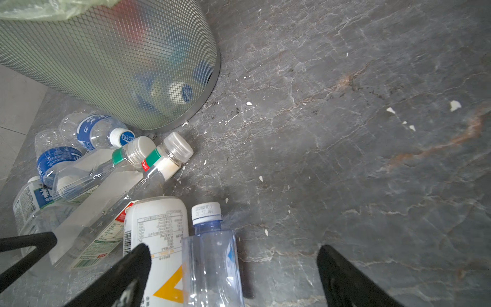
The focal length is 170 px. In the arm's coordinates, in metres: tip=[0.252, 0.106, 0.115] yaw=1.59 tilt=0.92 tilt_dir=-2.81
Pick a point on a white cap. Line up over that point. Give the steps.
White cap: at (205, 212)
Where the gripper would land: (269, 239)
Offset right in the picture ≈ -0.057 m
Offset up in the picture ≈ 0.025 m
Picture right, in the arm's axes = (cos(yaw), sin(yaw)) = (cos(1.59), sin(1.59)) = (-0.019, 1.000)
Picture up, in the arm's axes = (-sin(yaw), cos(yaw)) = (-1.000, -0.019)
Move = offset right × picture right + offset up × picture up = -0.057 × (-0.019, 1.000) + 0.025 × (-1.000, -0.019) = (-0.024, -0.057) m
Goal = tip + move = (0.252, 0.106) + (-0.024, -0.057) = (0.228, 0.049) m
Distance to move = √((-0.024)² + (-0.057)²) = 0.062 m
Lined up to begin with (within 0.02 m)? 0.062 ≥ 0.02, so no
